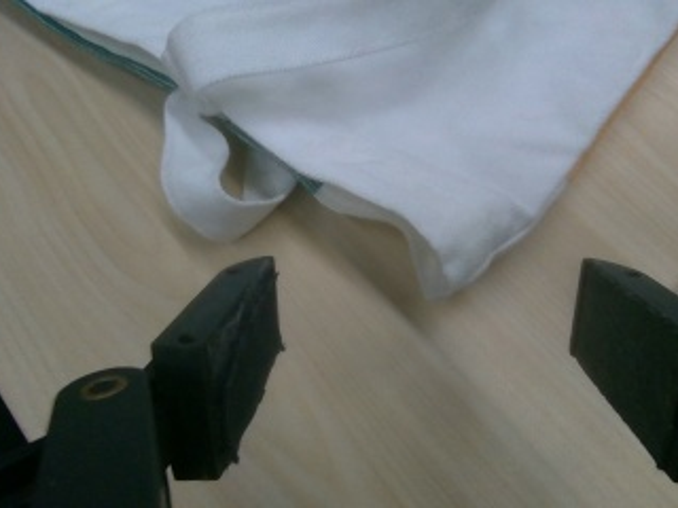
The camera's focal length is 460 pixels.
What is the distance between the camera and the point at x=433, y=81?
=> Looks like 173 mm.
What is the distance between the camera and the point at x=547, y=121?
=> Looks like 166 mm.
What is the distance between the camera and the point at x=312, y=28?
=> Looks like 163 mm.
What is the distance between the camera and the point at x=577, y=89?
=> Looks like 170 mm.
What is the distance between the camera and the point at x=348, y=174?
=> Looks like 156 mm.
